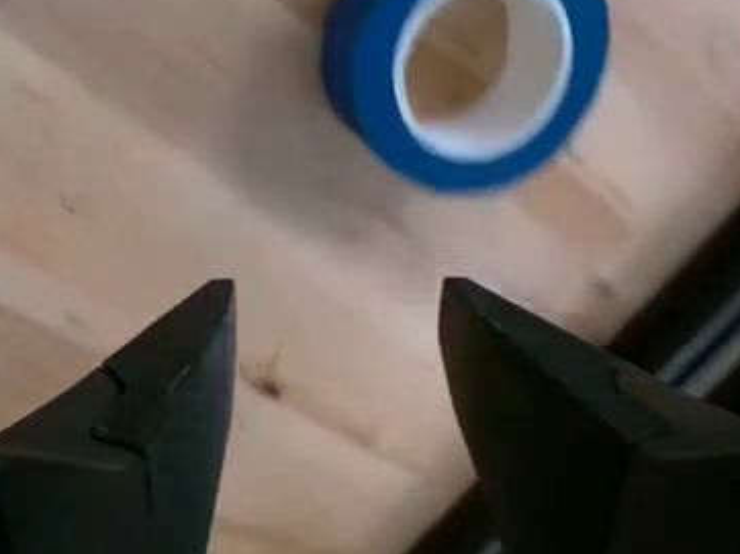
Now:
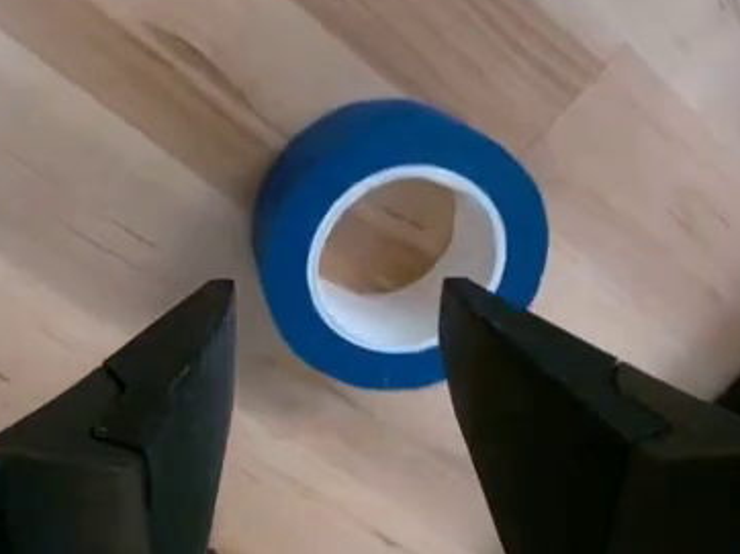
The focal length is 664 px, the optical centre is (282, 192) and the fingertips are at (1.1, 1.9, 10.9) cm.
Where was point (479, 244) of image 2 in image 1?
[542, 50]
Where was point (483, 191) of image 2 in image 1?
out of view
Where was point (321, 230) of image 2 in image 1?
[404, 38]
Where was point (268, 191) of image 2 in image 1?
[340, 13]
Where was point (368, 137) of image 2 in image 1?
out of view
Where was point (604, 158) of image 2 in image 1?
out of view
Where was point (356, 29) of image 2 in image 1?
out of view
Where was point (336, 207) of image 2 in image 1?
[417, 13]
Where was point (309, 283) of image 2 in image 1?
[396, 92]
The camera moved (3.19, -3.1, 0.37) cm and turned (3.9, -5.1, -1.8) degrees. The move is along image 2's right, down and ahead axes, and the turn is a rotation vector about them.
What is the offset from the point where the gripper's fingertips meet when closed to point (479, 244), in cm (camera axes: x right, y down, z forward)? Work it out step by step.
Same point in image 1: (542, 50)
Lens distortion: small
Without the rotation = (542, 50) rotated by (-3.9, 5.1, 1.8) degrees = (613, 101)
Shift in y = 101 - 244 = -143 px
Pixels from centre = 101 - 192 = -91 px
Depth = (focal length * move down - pixels from centre * move ahead) / shift = (664 * (-3.1) - (-91) * 0.37) / (-143) = (-2058.4 - (-33.67)) / (-143) = -2024.73 / (-143) = 14.2 cm
Right of the camera = (x - centre x) * depth / focal length = (479 - 282) * 14.2 / 664 = 4.2 cm
Down from the camera = (y - centre y) * depth / focal length = (244 - 192) * 14.2 / 664 = 1.1 cm
From the fingertips = (right, down, depth) - fingertips = (4.2, 1.1, 14.2) - (1.1, 1.9, 10.9) = (3.1, -0.8, 3.3) cm
If I closed now, would that point be between the fingertips? no
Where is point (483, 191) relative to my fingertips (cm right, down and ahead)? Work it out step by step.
Same point in image 1: out of view, so can't triangulate
Depth by eye ≈ 13.4 cm
Right of the camera = (x - centre x) * depth / focal length = (483 - 282) * 13.4 / 664 = 4.1 cm
Down from the camera = (y - centre y) * depth / focal length = (191 - 192) * 13.4 / 664 = 0.0 cm
From the fingertips = (right, down, depth) - fingertips = (4.1, 0.0, 13.4) - (1.1, 1.9, 10.9) = (3.0, -1.9, 2.5) cm
If I closed now, would that point be between the fingertips? no
